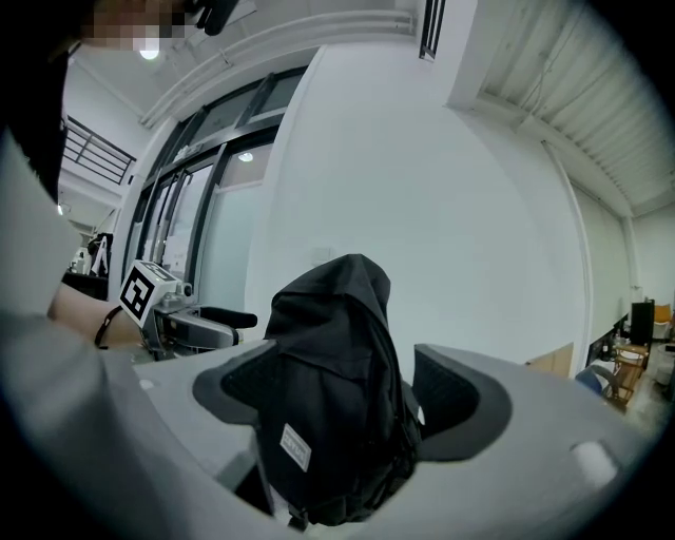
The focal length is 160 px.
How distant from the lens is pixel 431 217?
0.628 m

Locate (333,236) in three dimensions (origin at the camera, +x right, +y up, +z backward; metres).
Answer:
(-0.022, 0.129, -0.676)

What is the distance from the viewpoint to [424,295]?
22.95 inches

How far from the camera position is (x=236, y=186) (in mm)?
1226

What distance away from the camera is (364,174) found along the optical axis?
70.1cm

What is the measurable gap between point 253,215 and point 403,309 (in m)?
1.208

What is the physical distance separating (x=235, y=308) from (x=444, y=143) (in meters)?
1.734

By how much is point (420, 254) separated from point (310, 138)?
879 millimetres

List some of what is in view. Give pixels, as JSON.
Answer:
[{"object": "backpack", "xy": [331, 401]}]

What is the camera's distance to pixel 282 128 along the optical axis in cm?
81.8

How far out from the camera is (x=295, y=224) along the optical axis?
711 millimetres

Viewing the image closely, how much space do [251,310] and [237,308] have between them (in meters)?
0.518

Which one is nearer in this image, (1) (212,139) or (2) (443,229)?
(2) (443,229)

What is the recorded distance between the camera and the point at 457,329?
0.540m

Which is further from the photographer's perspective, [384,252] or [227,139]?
[227,139]

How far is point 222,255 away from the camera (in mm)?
1134

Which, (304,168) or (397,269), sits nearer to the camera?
(397,269)

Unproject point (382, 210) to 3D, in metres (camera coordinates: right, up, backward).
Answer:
(0.189, 0.247, -0.663)
